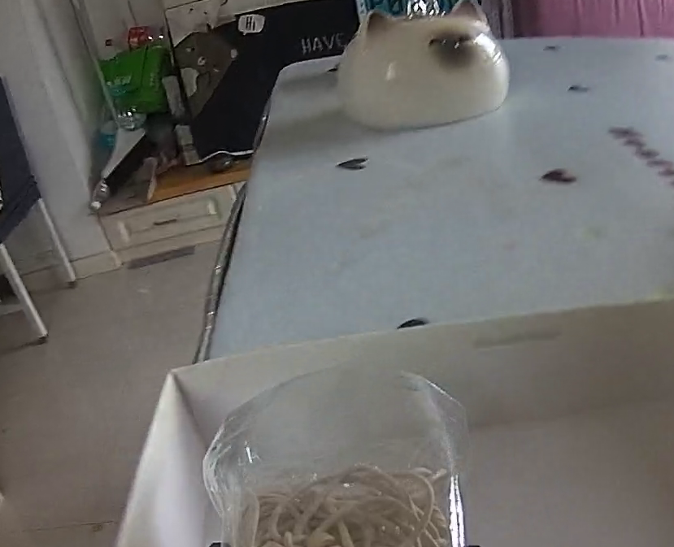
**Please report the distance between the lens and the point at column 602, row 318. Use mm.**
approx. 216 millimetres

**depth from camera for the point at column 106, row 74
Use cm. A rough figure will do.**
approx. 206 centimetres

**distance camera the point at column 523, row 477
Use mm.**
approx. 205 millimetres

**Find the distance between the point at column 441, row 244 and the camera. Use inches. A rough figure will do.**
approx. 15 inches

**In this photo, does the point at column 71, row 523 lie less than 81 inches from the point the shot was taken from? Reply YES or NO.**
YES

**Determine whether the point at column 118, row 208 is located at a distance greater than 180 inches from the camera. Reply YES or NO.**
NO

